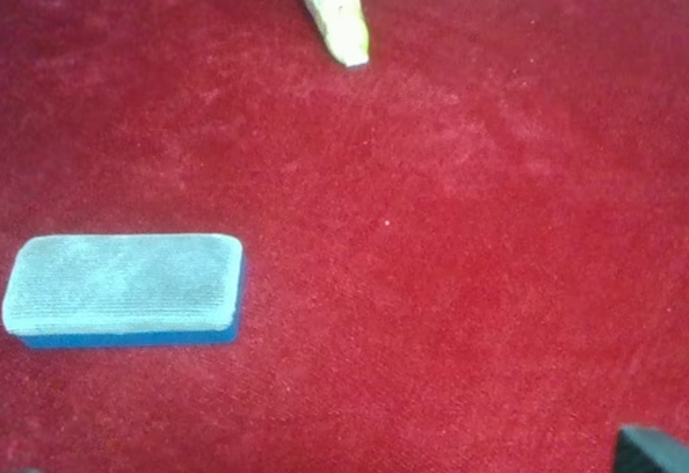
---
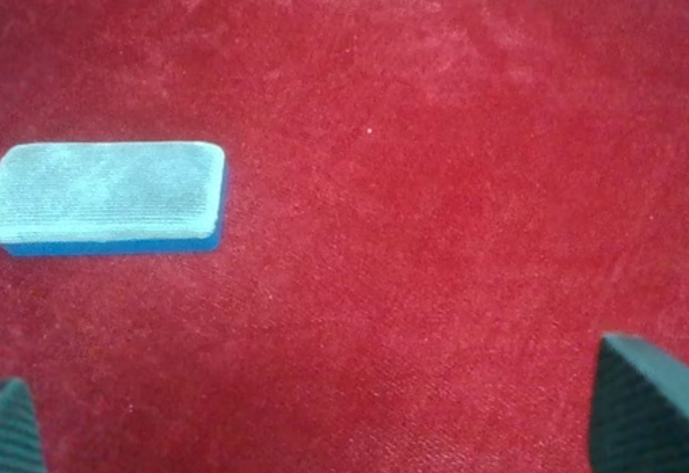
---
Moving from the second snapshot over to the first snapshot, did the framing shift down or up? up
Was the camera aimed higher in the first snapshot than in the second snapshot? yes
